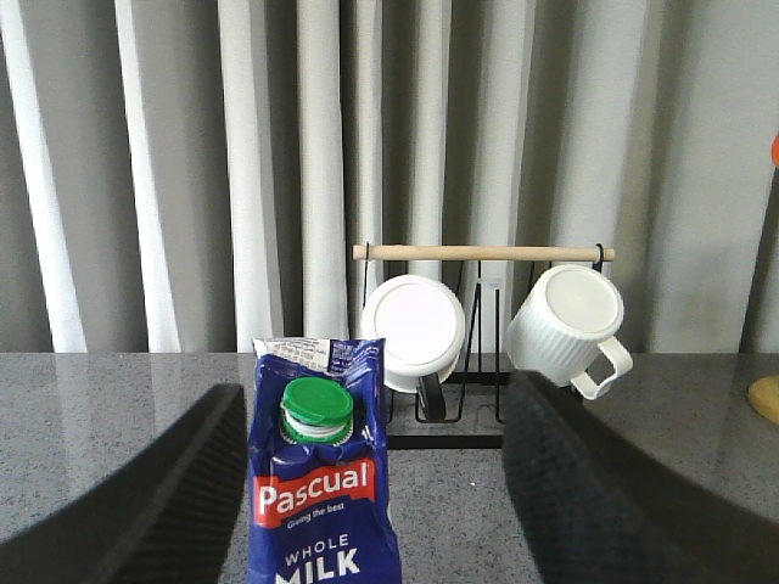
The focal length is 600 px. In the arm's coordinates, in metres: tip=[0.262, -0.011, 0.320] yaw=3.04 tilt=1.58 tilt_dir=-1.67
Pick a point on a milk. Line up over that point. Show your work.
Milk: at (319, 486)
Going straight down, the gripper lands: below the picture
Error right in the picture ≈ -0.022 m
Error up in the picture ≈ 0.101 m
Picture right, in the arm's axes = (cos(yaw), sin(yaw)) = (cos(3.04), sin(3.04)) = (-0.995, 0.101)
Picture up, in the arm's axes = (-sin(yaw), cos(yaw)) = (-0.101, -0.995)
Move = error right × picture right + error up × picture up = -0.022 × (-0.995, 0.101) + 0.101 × (-0.101, -0.995) = (0.012, -0.103) m
Goal = tip + move = (0.262, -0.011) + (0.012, -0.103) = (0.274, -0.114) m
Distance to move = √(0.012² + (-0.103)²) = 0.104 m
Already lined up (within 0.02 m)? 0.104 ≥ 0.02, so no
